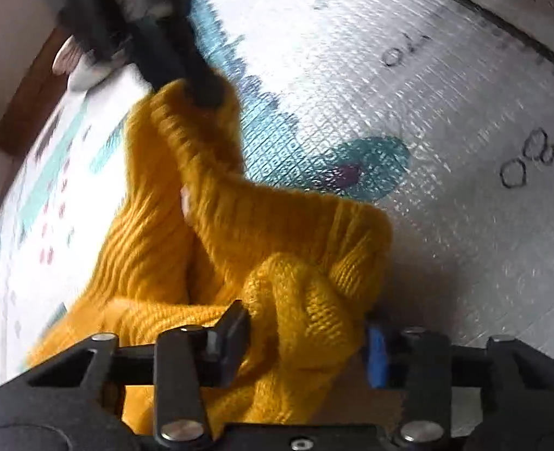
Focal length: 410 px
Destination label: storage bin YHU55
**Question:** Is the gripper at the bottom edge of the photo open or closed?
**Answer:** It is open.

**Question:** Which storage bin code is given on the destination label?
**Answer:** The storage bin code given is YHU55.

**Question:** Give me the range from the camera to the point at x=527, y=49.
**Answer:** 13.1 cm from the camera.

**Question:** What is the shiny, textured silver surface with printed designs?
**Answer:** It appears to be a mat.

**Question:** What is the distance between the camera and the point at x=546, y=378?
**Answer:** Around 6.8 cm.

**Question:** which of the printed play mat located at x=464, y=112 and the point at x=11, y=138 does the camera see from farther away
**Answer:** The point at x=11, y=138 lies farther out.

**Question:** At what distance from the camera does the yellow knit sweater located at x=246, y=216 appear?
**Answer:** Depth: 14.2 cm.

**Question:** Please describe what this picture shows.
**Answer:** A mustard-yellow knitted item is bunched up and partly raised above a shiny, textured surface with printed designs, with black gripper parts visible at the top and bottom of the view.

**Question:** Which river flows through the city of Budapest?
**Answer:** The Danube.

